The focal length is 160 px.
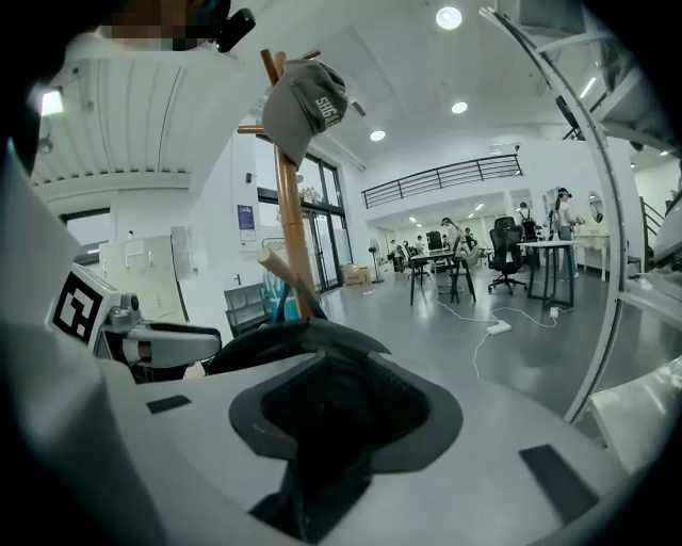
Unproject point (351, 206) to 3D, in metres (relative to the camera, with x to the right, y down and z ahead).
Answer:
(0.254, -2.387, 5.373)

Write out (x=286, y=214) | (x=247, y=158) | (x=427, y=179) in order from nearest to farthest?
(x=286, y=214)
(x=247, y=158)
(x=427, y=179)

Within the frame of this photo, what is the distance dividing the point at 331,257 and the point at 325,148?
3636mm

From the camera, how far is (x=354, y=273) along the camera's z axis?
4.897m

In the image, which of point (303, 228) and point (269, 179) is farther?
point (269, 179)

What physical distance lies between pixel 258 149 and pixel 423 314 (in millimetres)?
4672

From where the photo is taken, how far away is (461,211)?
4.596 m

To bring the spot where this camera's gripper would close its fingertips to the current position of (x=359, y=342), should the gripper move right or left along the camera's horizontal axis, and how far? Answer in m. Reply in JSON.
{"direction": "right", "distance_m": 0.022}

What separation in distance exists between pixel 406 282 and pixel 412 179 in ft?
12.331

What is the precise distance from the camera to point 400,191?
526.3 cm

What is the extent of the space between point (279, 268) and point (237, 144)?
12.592ft

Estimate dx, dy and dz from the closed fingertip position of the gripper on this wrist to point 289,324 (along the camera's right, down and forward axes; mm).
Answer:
(-53, 2, 60)

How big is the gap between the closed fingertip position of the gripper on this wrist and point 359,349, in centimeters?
4.1

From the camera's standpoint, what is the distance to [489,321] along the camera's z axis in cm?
131.9

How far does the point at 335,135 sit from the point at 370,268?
14.864 ft

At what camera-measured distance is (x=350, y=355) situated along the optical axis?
0.134 metres

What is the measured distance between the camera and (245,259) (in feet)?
8.089

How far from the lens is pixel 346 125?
12.486 feet

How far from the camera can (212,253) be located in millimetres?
2002

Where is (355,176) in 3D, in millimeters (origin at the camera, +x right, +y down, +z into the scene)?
(450, -3832, 5712)

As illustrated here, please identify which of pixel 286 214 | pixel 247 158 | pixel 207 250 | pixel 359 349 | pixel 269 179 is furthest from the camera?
pixel 269 179

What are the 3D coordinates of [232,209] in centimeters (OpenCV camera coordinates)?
(-187.7, -110.1, 230.1)

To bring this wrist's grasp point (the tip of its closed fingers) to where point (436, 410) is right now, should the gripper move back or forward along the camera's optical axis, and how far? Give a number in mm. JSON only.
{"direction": "back", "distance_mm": 61}

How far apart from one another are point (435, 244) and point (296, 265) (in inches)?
170.41

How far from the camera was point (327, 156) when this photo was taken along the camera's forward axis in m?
4.611

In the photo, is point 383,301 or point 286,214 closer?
point 286,214

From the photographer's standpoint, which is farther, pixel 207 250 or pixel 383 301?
pixel 383 301
